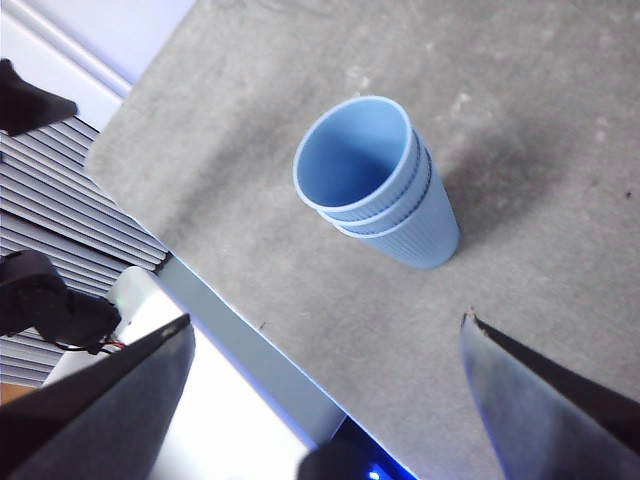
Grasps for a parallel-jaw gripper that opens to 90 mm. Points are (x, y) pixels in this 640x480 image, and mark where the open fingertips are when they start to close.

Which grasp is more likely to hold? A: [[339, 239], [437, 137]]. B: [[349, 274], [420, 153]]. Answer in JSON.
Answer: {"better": "A", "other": "finger_hits_object"}

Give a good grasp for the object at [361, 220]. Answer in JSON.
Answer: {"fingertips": [[317, 221], [439, 160]]}

